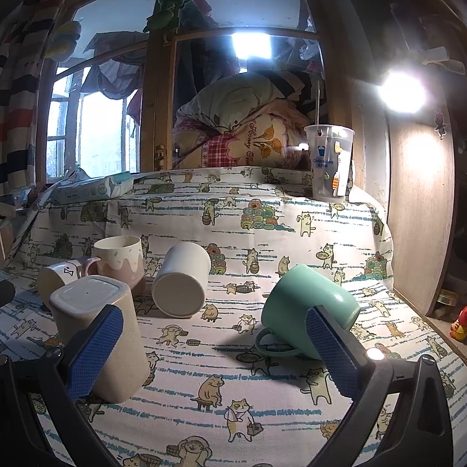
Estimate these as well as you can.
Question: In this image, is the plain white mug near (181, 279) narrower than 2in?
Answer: No.

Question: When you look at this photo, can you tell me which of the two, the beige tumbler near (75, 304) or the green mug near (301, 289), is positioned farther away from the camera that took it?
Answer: The green mug.

